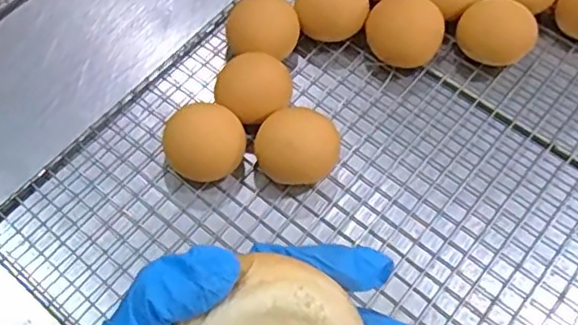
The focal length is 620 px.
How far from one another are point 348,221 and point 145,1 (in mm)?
341

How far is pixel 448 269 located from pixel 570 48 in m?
0.297

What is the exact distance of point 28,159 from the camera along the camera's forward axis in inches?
22.51

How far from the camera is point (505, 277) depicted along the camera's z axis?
573 mm

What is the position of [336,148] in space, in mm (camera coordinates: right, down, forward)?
(42, -13, 576)

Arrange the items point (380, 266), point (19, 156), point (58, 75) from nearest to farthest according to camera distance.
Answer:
point (380, 266) < point (19, 156) < point (58, 75)

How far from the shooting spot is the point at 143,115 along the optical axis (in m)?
0.618

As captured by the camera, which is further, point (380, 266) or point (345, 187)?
point (345, 187)

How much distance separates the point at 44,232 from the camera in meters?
0.547

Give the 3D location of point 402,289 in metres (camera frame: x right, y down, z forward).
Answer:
(0.098, 0.112, 0.558)

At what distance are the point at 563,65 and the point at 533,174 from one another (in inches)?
5.48

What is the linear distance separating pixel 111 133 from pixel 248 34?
170 millimetres

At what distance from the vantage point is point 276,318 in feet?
0.672

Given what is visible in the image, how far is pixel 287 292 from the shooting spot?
20.7 centimetres

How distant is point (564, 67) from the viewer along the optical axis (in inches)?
27.13

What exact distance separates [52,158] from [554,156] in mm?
487

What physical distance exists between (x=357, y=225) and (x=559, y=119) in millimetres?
241

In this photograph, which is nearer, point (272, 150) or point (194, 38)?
point (272, 150)

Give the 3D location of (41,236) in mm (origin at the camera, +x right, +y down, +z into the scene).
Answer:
(-228, 68, 545)

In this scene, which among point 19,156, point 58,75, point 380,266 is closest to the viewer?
point 380,266

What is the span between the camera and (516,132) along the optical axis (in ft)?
2.119

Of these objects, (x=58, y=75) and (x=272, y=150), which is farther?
(x=58, y=75)

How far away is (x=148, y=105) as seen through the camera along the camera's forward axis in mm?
623
